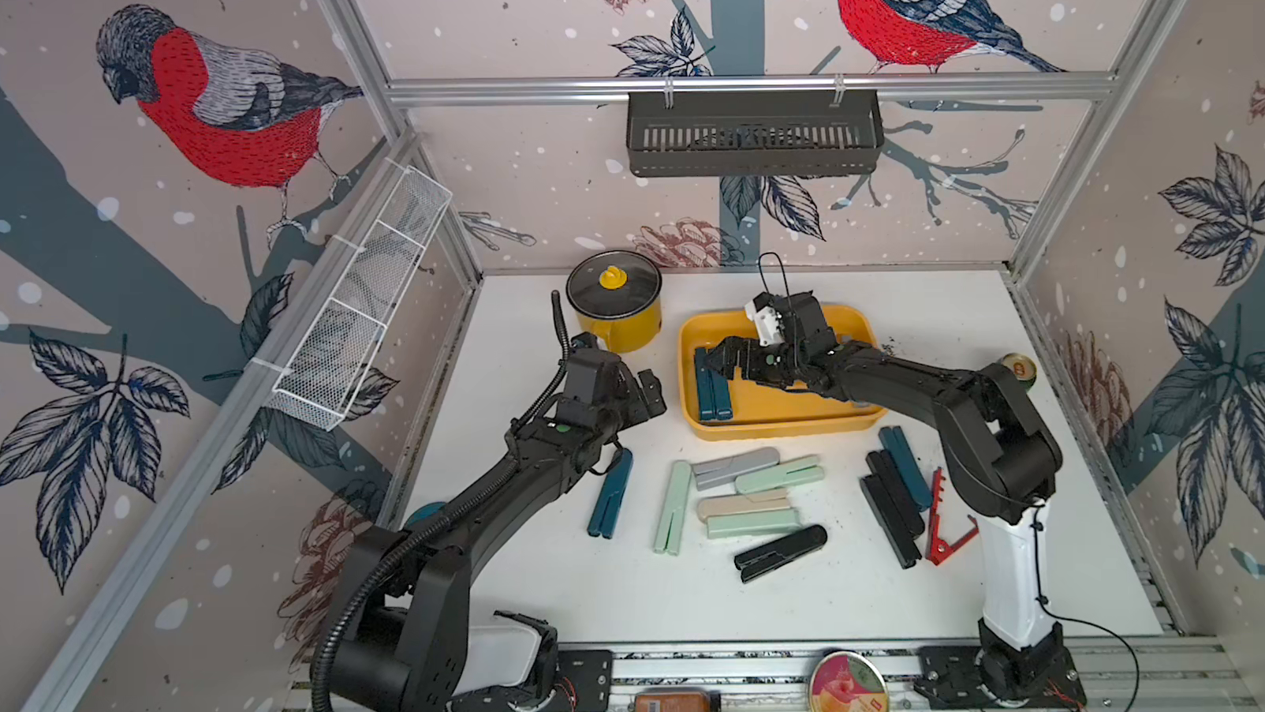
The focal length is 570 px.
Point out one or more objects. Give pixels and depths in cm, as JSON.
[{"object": "mint green pliers", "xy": [810, 467], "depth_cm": 92.3}, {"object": "round pink tin lid", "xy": [848, 692], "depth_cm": 70.5}, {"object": "small brown box", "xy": [657, 710], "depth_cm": 69.1}]
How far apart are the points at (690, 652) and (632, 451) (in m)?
0.311
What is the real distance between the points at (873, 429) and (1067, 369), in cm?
44.8
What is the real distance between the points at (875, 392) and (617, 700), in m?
0.519
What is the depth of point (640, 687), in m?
0.758
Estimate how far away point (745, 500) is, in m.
0.887
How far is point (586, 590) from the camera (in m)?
0.828
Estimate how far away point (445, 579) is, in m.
0.423
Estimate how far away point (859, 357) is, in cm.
74.3
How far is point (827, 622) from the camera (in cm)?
81.6
